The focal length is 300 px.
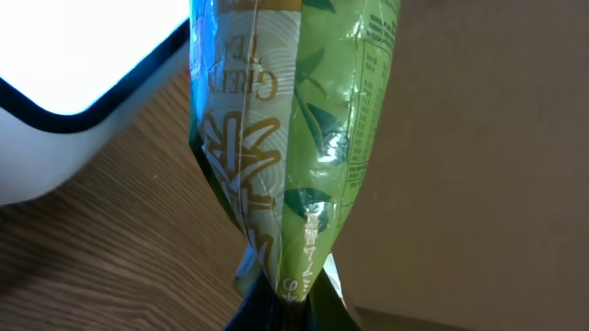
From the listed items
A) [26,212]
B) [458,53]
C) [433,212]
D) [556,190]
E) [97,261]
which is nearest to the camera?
[26,212]

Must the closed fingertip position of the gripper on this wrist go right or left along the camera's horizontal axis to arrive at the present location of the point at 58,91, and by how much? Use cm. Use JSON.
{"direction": "left", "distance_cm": 7.6}

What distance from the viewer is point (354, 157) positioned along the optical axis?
6.9cm

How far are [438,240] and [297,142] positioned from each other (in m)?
0.380

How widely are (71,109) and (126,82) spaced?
0.022m

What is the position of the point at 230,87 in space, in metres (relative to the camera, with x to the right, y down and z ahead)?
(-0.013, -0.016, 0.064)

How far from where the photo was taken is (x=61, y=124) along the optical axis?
0.099 meters

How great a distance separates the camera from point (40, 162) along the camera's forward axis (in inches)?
3.90

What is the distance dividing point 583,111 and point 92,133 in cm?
30.4

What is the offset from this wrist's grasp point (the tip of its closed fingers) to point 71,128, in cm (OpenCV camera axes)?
(-7.6, -4.7, 0.7)

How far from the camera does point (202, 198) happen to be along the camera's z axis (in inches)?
9.58

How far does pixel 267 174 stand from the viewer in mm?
64

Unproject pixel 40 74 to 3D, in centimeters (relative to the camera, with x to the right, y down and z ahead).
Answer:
(-7.8, -2.8, 9.2)

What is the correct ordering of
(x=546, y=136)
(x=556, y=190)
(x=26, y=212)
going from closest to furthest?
(x=26, y=212) < (x=546, y=136) < (x=556, y=190)

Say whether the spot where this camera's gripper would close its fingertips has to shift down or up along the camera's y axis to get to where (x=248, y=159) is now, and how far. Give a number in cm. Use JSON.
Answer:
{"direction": "up", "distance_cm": 3.6}

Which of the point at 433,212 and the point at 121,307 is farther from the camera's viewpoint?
the point at 433,212

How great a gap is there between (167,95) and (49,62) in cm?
12.5

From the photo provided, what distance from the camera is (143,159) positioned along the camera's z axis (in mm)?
197

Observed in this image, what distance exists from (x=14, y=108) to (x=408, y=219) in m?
0.364

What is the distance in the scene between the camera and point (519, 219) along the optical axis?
12.30 inches

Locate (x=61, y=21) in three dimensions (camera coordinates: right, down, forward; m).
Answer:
(-0.073, -0.045, 0.093)

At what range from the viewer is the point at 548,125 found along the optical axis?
229 millimetres

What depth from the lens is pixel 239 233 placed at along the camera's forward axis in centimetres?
28.8

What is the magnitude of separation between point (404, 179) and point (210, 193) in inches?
7.80

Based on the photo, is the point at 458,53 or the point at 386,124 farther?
the point at 386,124

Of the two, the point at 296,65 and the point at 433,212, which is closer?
the point at 296,65

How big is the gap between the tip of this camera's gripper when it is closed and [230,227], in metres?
0.190
